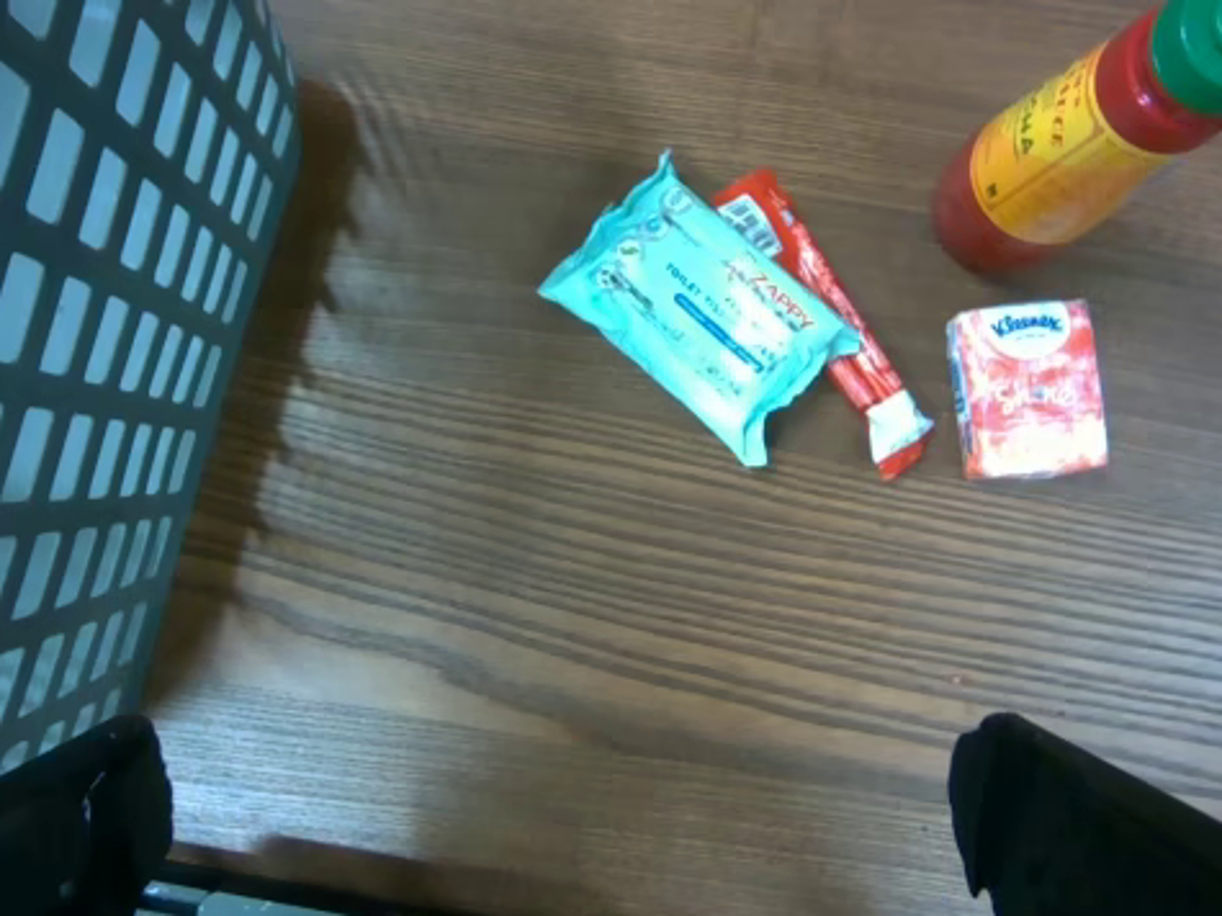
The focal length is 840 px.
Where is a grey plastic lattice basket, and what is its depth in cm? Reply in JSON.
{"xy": [19, 191], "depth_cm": 19.2}
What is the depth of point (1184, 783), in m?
0.373
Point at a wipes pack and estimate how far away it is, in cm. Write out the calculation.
Location: (665, 281)
Opposite edges: (599, 220), (800, 389)
Span in pixels = √((800 - 599)² + (389 - 220)²) = 263 px
Real span ≈ 11.4 cm
Depth = focal length × real span / span in pixels = 840 × 11.4 / 263 = 36.4 cm
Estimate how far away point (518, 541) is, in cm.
38.4
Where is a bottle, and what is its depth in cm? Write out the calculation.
Location: (1043, 176)
Opposite edges: (1090, 55), (1164, 163)
Span in pixels = √((1164 - 1090)² + (163 - 55)²) = 131 px
Real span ≈ 4.3 cm
Depth = focal length × real span / span in pixels = 840 × 4.3 / 131 = 27.6 cm
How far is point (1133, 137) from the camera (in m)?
0.264
